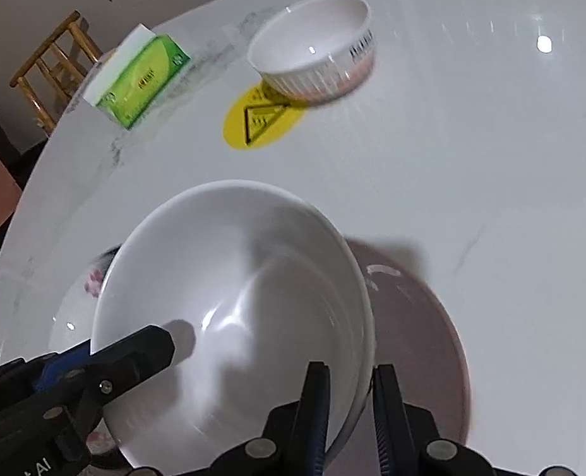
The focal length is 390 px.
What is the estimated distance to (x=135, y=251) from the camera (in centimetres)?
15.3

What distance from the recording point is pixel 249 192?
14.2cm

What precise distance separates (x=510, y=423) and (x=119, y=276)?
21.1cm

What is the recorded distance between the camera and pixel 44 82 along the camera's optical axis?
1445mm

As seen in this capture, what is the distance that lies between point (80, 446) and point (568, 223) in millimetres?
269

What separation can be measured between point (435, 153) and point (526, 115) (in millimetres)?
80

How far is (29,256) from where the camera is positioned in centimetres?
51.6

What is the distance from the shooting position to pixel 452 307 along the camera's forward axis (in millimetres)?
215

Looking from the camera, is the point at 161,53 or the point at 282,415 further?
the point at 161,53

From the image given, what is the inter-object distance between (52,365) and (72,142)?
23.94 inches

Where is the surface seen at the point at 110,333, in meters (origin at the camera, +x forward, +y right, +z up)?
(0.149, -0.079, -0.038)

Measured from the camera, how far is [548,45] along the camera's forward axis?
26.2 cm

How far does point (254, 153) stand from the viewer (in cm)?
35.0

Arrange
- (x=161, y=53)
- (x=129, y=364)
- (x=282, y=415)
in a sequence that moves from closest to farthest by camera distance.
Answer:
1. (x=282, y=415)
2. (x=129, y=364)
3. (x=161, y=53)

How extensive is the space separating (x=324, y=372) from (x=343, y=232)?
17.1 cm

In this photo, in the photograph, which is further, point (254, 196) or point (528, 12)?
point (528, 12)

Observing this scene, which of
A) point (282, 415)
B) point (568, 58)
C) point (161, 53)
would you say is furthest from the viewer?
point (161, 53)

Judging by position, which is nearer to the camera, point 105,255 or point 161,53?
point 105,255

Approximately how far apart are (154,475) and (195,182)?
0.33 meters

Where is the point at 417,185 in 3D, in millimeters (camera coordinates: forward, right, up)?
(261, 86, 37)

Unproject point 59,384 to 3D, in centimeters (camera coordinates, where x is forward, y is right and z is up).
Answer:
(10.5, -8.0, -4.5)

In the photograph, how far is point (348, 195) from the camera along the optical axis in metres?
0.28

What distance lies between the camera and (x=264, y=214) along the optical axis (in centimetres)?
14.8
